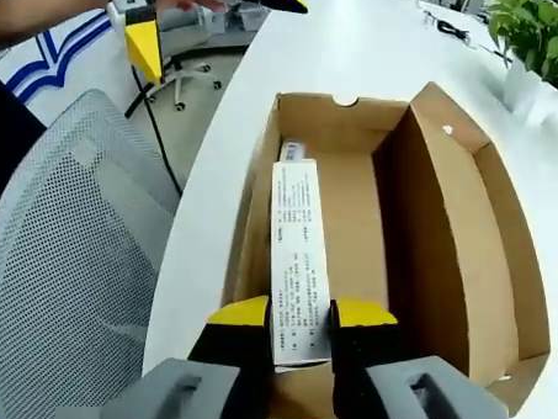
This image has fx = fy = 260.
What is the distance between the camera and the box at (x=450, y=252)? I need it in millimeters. 164 millimeters
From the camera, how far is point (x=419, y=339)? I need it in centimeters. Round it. 18 centimeters
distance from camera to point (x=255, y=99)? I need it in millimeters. 408 millimeters
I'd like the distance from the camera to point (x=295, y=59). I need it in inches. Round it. 19 inches
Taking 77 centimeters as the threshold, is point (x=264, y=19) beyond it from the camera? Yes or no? Yes
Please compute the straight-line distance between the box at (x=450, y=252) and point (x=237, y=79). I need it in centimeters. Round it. 45 centimeters
